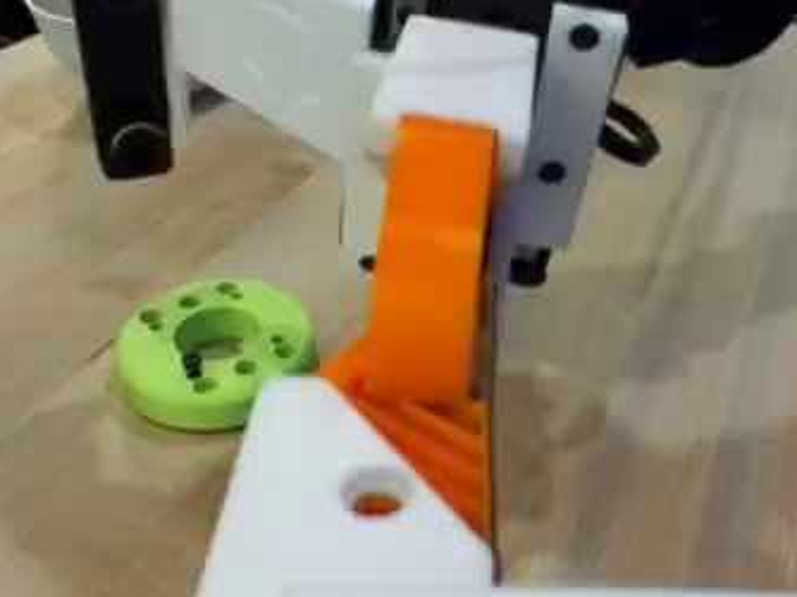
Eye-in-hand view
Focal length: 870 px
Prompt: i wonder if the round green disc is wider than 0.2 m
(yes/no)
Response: No

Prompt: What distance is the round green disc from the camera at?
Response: 0.414 m

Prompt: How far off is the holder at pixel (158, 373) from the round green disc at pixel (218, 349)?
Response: 0.041 m

